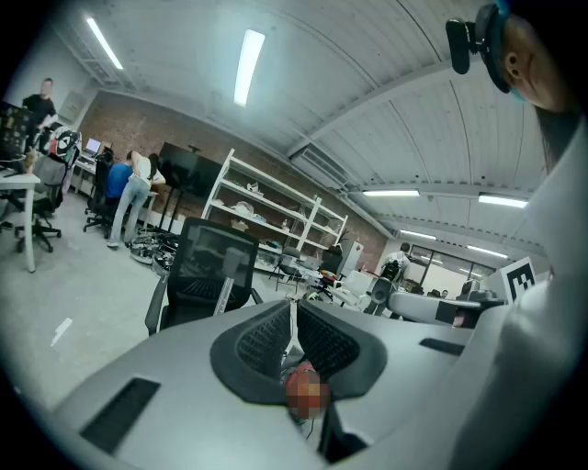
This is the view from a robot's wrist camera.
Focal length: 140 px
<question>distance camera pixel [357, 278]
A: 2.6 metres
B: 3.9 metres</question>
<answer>A</answer>
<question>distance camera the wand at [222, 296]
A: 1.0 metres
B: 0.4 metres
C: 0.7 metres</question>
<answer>B</answer>
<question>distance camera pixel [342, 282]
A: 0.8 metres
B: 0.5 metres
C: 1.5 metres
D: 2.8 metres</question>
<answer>D</answer>
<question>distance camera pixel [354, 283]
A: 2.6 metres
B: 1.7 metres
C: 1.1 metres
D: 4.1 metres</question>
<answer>A</answer>
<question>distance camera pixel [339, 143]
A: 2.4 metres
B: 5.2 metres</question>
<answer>A</answer>
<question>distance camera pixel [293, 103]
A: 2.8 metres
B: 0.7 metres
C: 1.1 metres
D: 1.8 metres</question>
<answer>D</answer>
